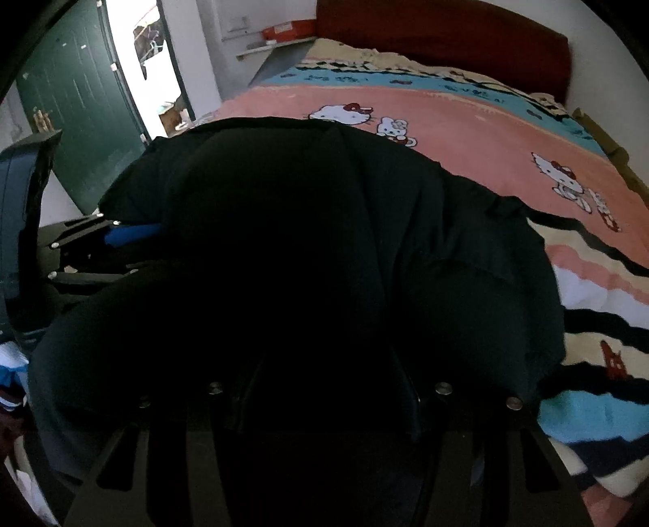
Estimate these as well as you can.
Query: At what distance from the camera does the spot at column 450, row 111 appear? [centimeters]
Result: 50.8 centimeters
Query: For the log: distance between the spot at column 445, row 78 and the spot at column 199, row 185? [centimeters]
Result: 114.2 centimeters
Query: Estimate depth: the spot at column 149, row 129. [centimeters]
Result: 139.0 centimeters
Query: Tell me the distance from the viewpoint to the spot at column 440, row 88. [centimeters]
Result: 64.8 centimeters
